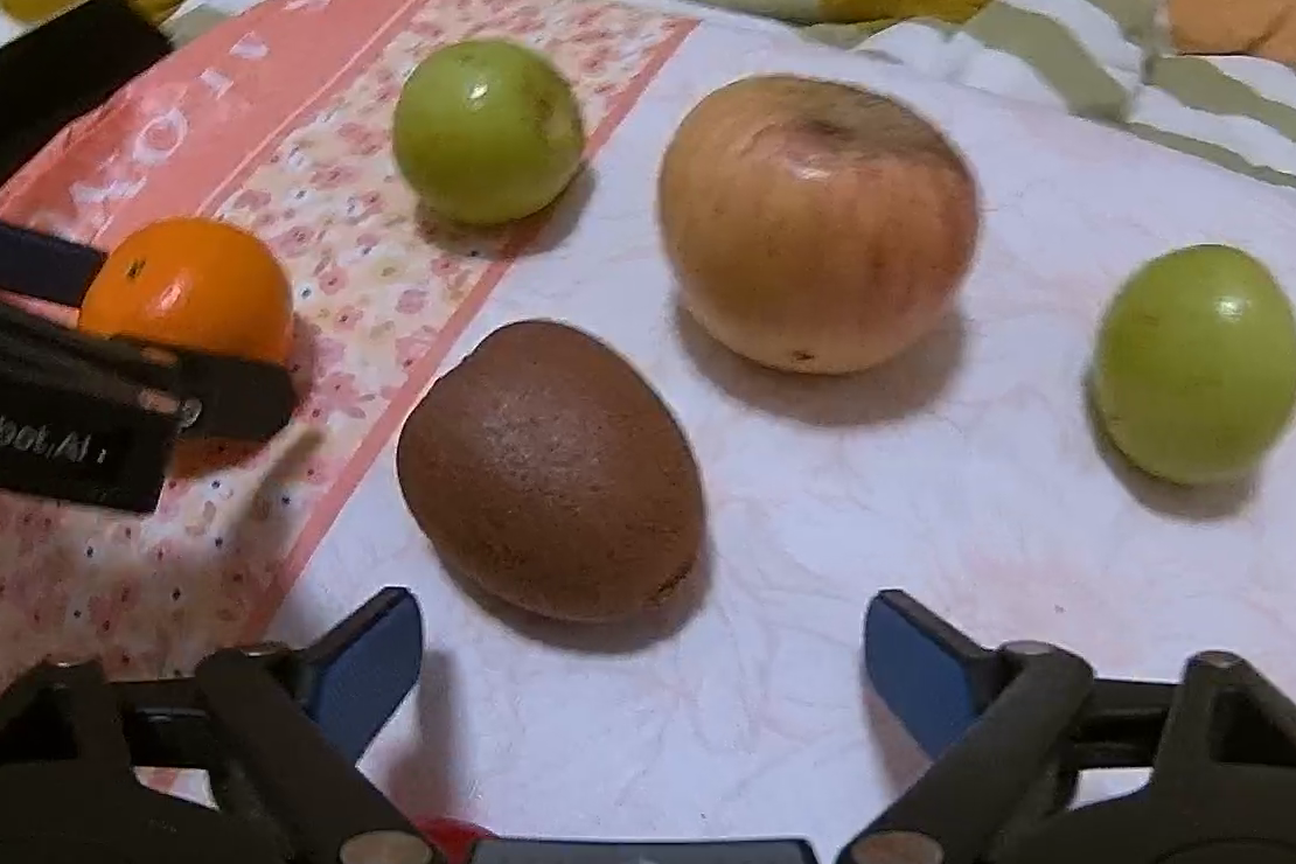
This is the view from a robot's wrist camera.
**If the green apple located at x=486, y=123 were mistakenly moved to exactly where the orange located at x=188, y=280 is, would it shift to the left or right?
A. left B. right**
A

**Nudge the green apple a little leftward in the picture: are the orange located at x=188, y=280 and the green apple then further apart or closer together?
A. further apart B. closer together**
B

